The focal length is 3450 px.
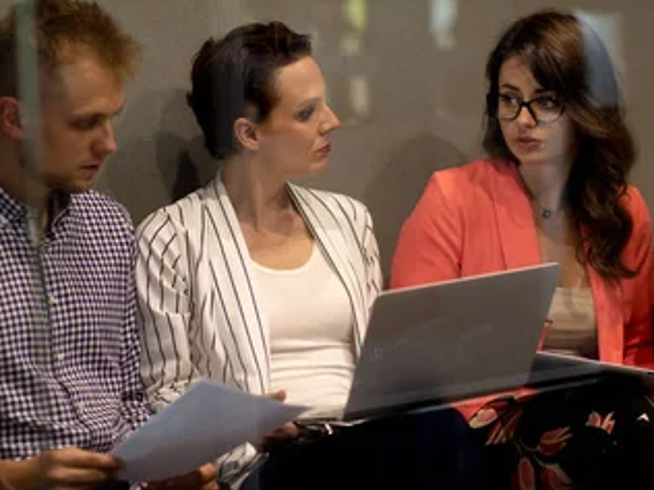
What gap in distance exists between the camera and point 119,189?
15.6ft

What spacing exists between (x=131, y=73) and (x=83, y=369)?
1.38 feet

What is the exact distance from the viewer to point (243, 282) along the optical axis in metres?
4.93

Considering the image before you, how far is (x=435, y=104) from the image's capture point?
17.0ft

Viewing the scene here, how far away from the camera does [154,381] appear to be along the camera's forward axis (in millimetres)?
4784

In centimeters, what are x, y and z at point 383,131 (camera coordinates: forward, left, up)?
(508, -8, 17)

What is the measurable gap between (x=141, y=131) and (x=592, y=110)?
882 millimetres

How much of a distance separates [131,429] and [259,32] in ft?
2.02

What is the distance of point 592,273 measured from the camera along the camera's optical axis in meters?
5.35

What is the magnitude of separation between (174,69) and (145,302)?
330 mm

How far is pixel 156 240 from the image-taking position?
4813 mm

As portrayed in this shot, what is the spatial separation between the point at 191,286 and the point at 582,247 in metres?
0.75

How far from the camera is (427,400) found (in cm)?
512

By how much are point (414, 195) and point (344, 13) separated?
0.98 ft

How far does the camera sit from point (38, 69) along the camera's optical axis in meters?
4.66

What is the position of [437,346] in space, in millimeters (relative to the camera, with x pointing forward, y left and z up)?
(5085, -163, -149)

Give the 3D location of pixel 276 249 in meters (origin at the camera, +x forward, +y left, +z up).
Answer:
(4.98, 0.07, -0.01)

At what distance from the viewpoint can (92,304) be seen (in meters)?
4.72
